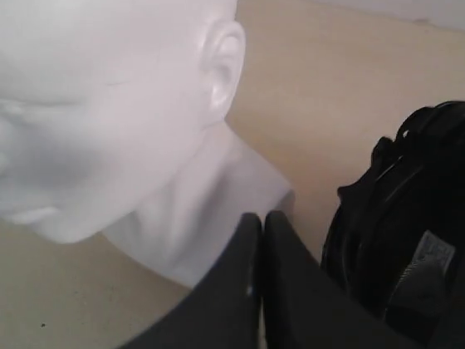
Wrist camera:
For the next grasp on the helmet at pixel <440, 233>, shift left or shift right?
right
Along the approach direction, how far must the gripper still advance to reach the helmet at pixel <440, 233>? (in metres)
0.172
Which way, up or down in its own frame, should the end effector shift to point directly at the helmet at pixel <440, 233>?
down
